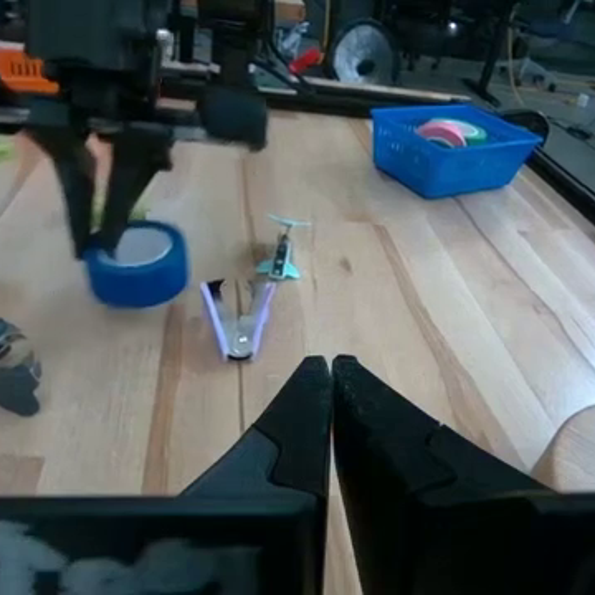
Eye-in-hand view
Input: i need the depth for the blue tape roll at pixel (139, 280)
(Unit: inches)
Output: 11.0 inches
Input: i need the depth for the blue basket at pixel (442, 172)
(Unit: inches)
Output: 20.0 inches
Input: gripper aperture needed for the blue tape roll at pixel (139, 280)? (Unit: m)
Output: 0.052 metres
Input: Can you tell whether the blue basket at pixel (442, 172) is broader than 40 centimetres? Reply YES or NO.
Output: NO
